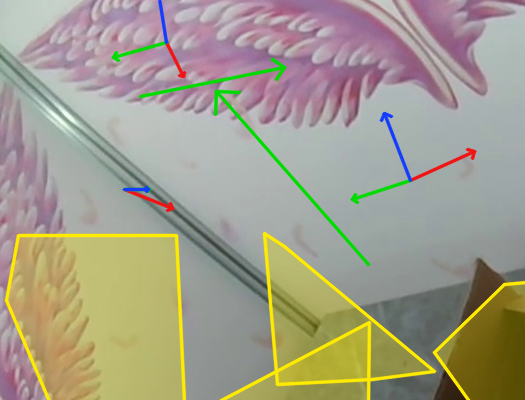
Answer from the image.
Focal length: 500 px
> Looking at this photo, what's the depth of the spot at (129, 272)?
approximately 90.2 cm
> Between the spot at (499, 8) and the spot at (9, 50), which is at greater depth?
the spot at (9, 50)
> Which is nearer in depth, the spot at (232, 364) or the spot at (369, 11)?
the spot at (369, 11)
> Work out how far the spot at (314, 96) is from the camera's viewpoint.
approximately 62.7 cm
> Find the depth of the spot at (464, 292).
approximately 70.3 cm
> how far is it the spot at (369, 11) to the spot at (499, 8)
approximately 14.0 cm
